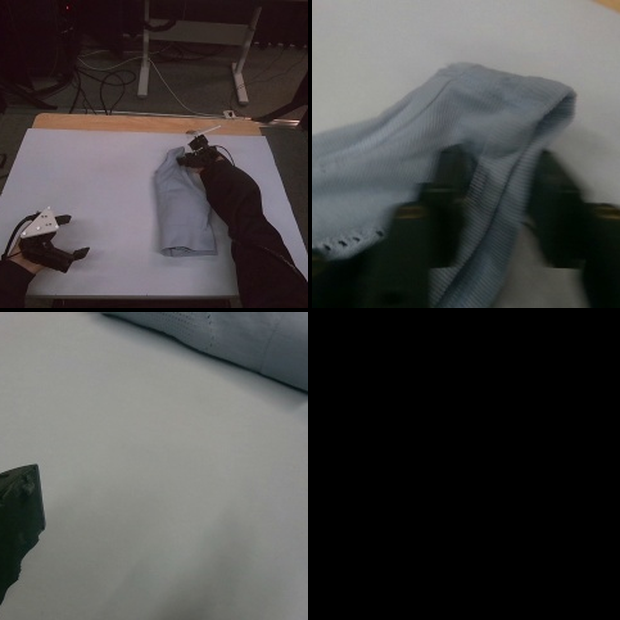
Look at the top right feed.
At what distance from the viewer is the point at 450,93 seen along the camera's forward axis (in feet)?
0.364

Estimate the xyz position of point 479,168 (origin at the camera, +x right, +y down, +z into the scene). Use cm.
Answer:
(0.5, 0.5, 9.6)

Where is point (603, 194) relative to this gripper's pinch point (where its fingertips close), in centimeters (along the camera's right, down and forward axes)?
(5.2, 1.1, 1.1)

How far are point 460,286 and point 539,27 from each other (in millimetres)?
147

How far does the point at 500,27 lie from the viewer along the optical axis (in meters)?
0.167

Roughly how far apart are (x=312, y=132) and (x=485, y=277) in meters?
0.117

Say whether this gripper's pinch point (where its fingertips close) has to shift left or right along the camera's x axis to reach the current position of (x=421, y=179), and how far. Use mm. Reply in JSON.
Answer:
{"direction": "left", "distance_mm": 25}

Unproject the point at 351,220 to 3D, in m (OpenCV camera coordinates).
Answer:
(-0.040, 0.023, 0.096)

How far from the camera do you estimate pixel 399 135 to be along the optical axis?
10.8cm

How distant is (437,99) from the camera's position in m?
0.111

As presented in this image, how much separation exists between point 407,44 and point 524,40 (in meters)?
0.069

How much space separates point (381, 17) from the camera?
0.587ft

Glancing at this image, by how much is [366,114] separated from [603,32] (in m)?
0.142

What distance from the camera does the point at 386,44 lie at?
16.9cm

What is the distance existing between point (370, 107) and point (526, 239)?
0.106 meters

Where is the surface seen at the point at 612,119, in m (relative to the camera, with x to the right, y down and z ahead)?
(0.073, -0.017, 0.137)

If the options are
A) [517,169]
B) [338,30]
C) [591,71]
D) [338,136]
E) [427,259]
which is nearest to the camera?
[427,259]

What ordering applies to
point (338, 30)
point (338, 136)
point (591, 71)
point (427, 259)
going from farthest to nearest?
point (338, 30), point (591, 71), point (338, 136), point (427, 259)

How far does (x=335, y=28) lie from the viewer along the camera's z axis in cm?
17.8

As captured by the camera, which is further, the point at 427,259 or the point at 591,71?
the point at 591,71

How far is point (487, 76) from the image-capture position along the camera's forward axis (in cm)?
11.2

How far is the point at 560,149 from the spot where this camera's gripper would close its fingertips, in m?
0.043

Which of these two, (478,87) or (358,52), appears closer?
(478,87)

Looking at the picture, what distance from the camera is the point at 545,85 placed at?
0.103 m

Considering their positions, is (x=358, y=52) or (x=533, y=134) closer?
(x=533, y=134)

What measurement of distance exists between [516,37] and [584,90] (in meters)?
0.051

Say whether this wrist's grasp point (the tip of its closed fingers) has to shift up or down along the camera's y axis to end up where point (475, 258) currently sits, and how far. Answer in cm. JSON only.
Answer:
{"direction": "down", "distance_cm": 2.8}
